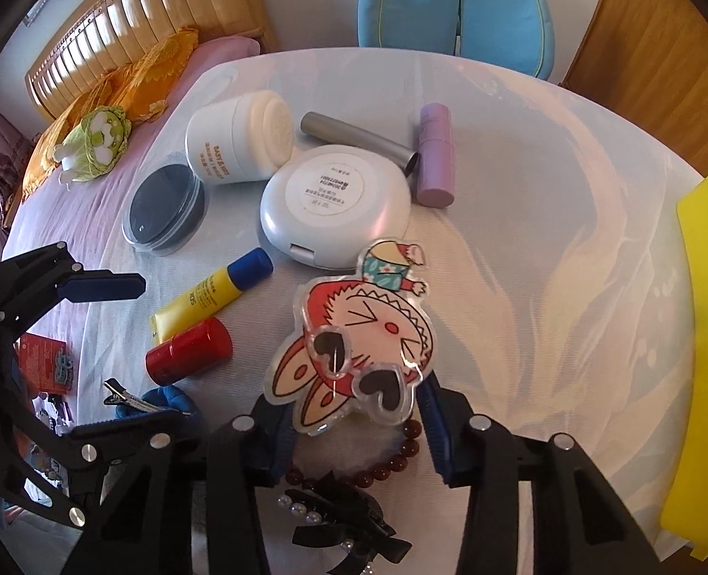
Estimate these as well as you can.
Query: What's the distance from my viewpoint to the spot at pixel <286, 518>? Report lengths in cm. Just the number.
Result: 12.7
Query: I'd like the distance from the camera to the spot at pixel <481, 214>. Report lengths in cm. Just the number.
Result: 16.0
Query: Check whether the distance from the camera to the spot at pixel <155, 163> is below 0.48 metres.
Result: yep
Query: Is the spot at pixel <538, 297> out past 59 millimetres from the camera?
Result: yep
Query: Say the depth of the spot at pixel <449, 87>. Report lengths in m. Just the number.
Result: 0.191
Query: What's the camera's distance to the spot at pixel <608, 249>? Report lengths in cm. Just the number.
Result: 14.4
